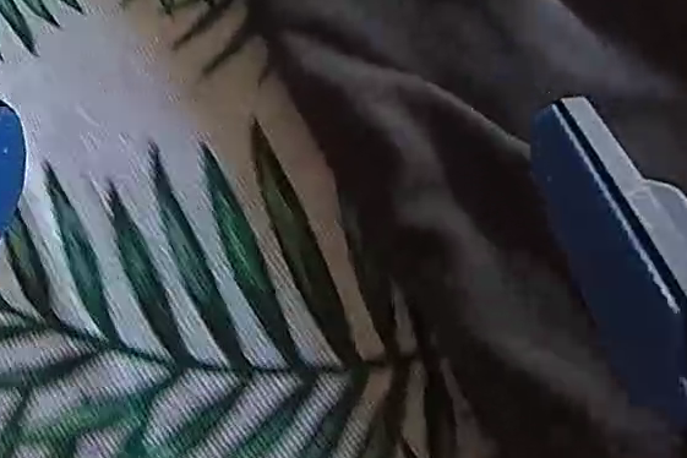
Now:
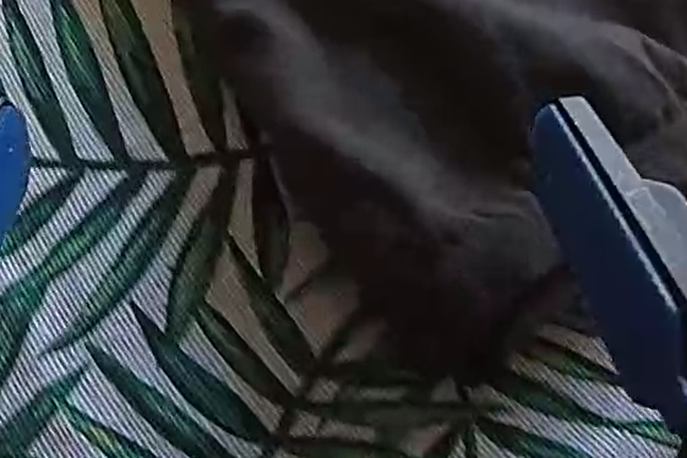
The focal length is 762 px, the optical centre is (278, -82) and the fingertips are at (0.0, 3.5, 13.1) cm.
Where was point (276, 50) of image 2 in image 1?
[456, 260]
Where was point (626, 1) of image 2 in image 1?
out of view
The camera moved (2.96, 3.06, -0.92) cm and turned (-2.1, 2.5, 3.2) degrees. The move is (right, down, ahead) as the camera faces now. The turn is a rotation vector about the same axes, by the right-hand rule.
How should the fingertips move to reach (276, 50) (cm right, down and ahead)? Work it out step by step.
In image 1: (456, 260)
Lens distortion: too large to triangulate
Depth ≈ 13.6 cm
Right of the camera = (x − centre x) × depth / focal length = (276 − 278) × 13.6 / 762 = 0.0 cm
Down from the camera = (y − centre y) × depth / focal length = (50 − (-82)) × 13.6 / 762 = 2.4 cm
Offset = (right, down, depth) − fingertips = (0.0, 2.4, 13.6) − (0.0, 3.5, 13.1) = (0.0, -1.1, 0.5) cm
Between the fingers? maybe
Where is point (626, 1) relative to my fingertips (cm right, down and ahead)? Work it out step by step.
In image 1: out of view, so can't triangulate
Depth ≈ 15.2 cm
Right of the camera ≈ 7.5 cm
Down from the camera ≈ 1.8 cm
Offset = (right, down, depth) − fingertips = (7.5, 1.8, 15.2) − (0.0, 3.5, 13.1) = (7.5, -1.7, 2.1) cm
Between the fingers? no
